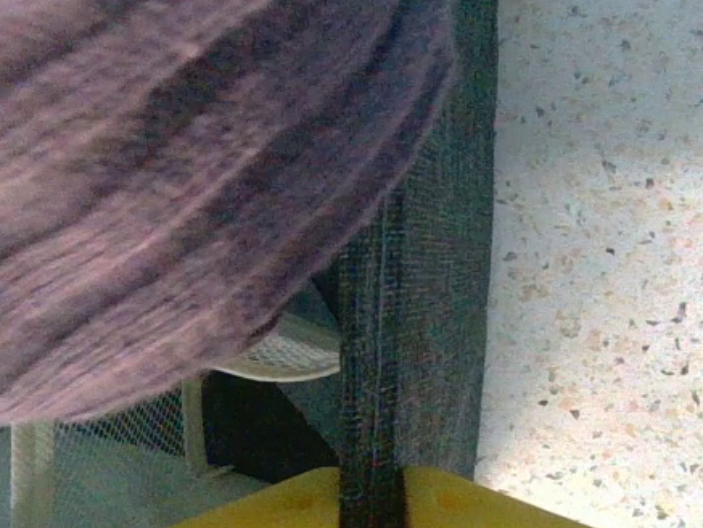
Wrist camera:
How far is the spot at column 134, row 300 from the spot at column 364, row 324? Answer in centimetres.
Answer: roughly 2.9 centimetres
Looking at this photo, what's the depth of the spot at column 542, row 18? Answer in centimetres.
Answer: roughly 16.7 centimetres
Quick one: the spot at column 364, row 324 or the spot at column 689, row 503, which is farther out from the camera?
Answer: the spot at column 689, row 503
what is distance of the spot at column 583, row 15 to the camera
Answer in centimetres.
Answer: roughly 16.3 centimetres
Is the spot at column 448, row 507 further away from the camera than the spot at column 542, row 79? (yes/no)
Answer: no
What's the distance to the spot at column 134, row 300 from the camera position? Answer in centimetres.
Answer: roughly 6.2 centimetres
how far is the spot at column 448, row 507 from the spot at column 542, row 18 in real life
Answer in centimetres.
Answer: roughly 13.8 centimetres
